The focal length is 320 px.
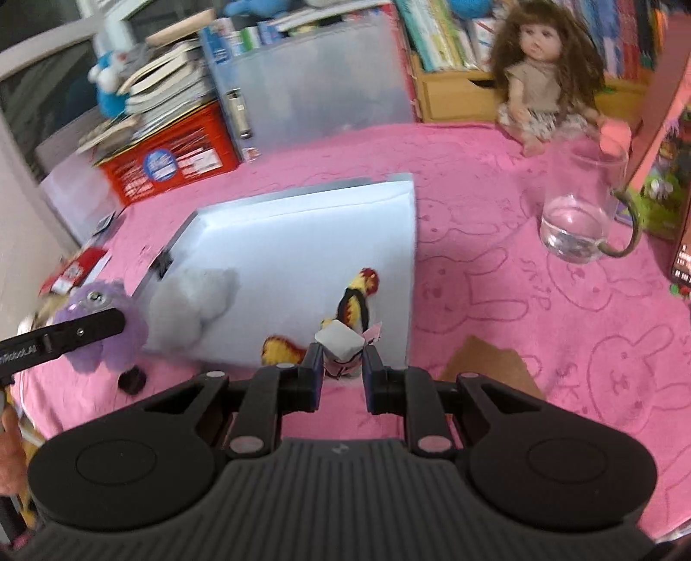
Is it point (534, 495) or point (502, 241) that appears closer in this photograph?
point (534, 495)

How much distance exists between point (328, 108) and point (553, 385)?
53.3 centimetres

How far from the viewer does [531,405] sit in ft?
0.219

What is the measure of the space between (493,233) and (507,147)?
0.656ft

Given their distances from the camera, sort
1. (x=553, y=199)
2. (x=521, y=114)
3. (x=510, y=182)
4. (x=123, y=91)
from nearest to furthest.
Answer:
(x=553, y=199) < (x=510, y=182) < (x=521, y=114) < (x=123, y=91)

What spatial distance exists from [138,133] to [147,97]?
3.54 inches

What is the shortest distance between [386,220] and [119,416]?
304mm

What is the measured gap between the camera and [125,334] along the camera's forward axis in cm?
19.0

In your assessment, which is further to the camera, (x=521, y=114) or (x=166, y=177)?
(x=166, y=177)

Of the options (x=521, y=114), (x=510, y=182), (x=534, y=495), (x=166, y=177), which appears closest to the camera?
(x=534, y=495)

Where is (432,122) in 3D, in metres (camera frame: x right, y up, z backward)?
(0.154, 0.264, -0.493)

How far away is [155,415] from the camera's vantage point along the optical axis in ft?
0.200

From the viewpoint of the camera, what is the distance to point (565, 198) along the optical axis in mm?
247

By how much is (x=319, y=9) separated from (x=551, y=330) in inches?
22.99

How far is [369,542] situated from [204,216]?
0.451 meters

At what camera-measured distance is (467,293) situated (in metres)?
0.244

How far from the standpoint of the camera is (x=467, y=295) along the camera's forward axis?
0.244 metres

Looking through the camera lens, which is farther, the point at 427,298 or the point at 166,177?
the point at 166,177

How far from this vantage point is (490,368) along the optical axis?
0.641 feet

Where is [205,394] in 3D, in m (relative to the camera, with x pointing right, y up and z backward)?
(-0.037, -0.032, -0.077)

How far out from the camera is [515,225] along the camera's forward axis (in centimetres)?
28.4

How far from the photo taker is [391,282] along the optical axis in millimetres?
271

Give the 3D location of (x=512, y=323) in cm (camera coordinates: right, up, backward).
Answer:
(12.7, -3.5, -21.4)
